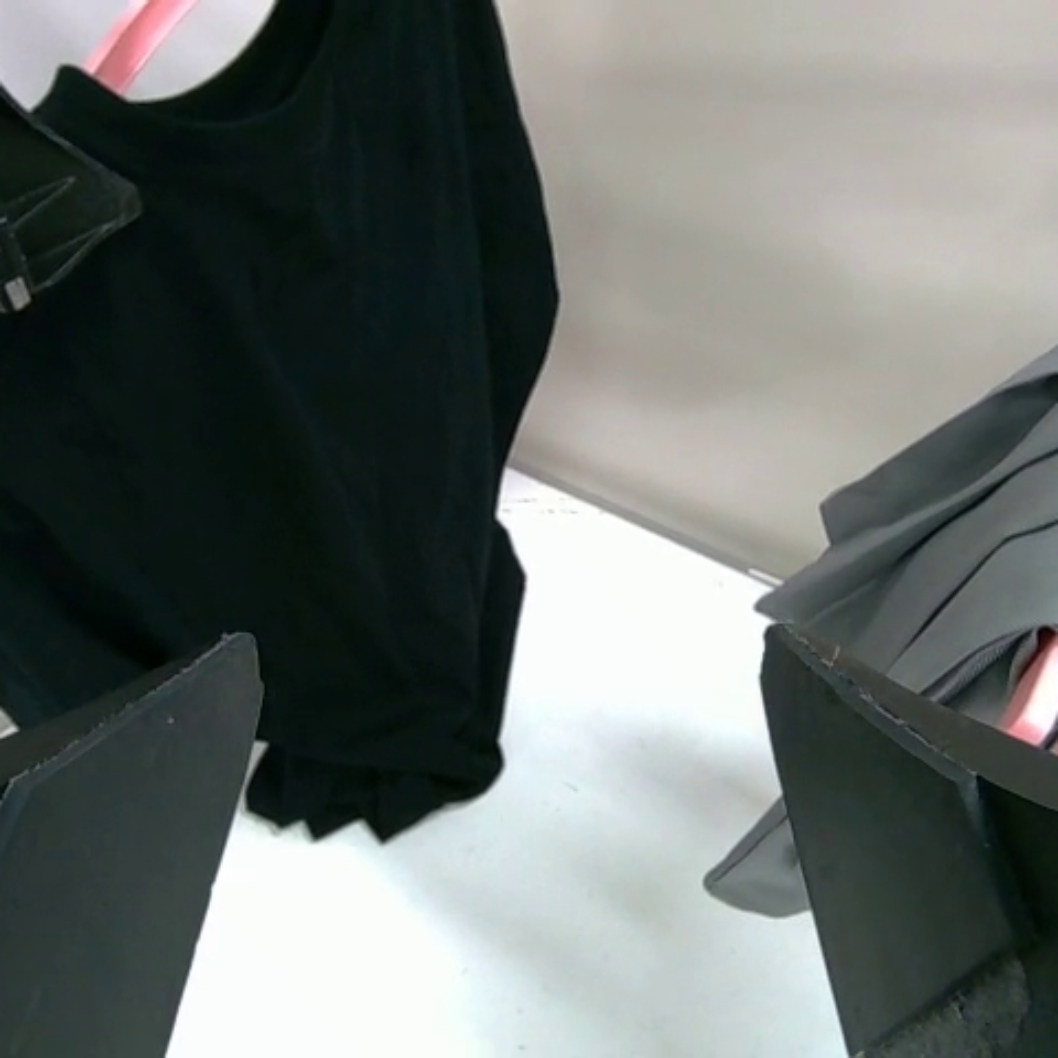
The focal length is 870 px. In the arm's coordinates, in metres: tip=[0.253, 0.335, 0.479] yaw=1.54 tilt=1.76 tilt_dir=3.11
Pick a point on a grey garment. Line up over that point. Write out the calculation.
Grey garment: pixel (999, 554)
Going straight down, the gripper lands: below the picture
Offset right in the picture: about 0.138 m
Offset up in the picture: about 0.089 m
Picture right, in the arm's axes = (cos(yaw), sin(yaw)) = (cos(1.54), sin(1.54)) = (0.031, 1.000)
Picture up, in the arm's axes = (-sin(yaw), cos(yaw)) = (-1.000, 0.031)
Move = offset right * picture right + offset up * picture up = 0.138 * (0.031, 1.000) + 0.089 * (-1.000, 0.031) = (-0.085, 0.141) m
New position = tip + move = (0.253, 0.335) + (-0.085, 0.141) = (0.168, 0.476) m
Distance to move = sqrt((-0.085)^2 + 0.141^2) = 0.165 m
Lined up to begin with (within 0.02 m)? 0.165 >= 0.02, so no
